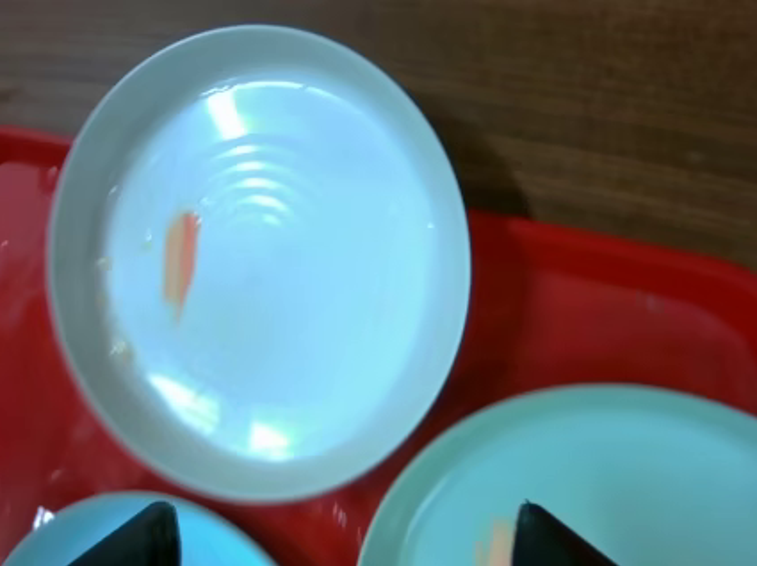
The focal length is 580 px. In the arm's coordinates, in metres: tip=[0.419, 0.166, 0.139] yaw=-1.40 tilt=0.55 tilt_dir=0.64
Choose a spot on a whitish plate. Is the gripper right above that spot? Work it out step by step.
Whitish plate: pixel (729, 515)
Where the gripper would land: (441, 425)
Gap right in the image ~ 0.097 m
Gap up in the image ~ -0.025 m
Image right, in the arm's axes = (cos(yaw), sin(yaw)) = (cos(-1.40), sin(-1.40)) = (0.170, -0.985)
Image up, in the arm's axes = (-sin(yaw), cos(yaw)) = (0.985, 0.170)
Move = gap right * image right + gap up * image up = 0.097 * (0.170, -0.985) + (-0.025) * (0.985, 0.170) = (-0.008, -0.100) m
New position = tip + move = (0.419, 0.166) + (-0.008, -0.100) = (0.411, 0.066) m
Length of the move = sqrt((-0.008)**2 + (-0.100)**2) = 0.100 m
Lined up (within 0.02 m)? 0.100 >= 0.02, so no
